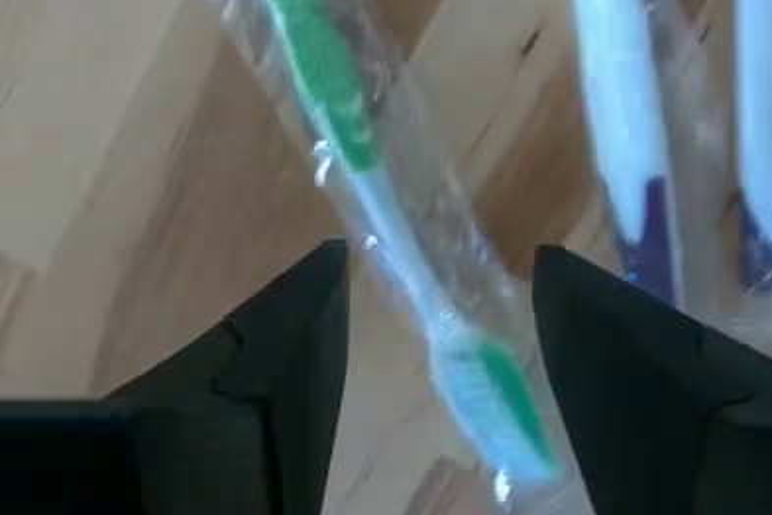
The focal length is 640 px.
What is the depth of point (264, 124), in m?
0.12
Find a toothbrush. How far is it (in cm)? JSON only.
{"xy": [619, 75], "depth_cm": 11.0}
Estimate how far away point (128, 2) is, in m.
0.12
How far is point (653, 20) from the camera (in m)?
0.11
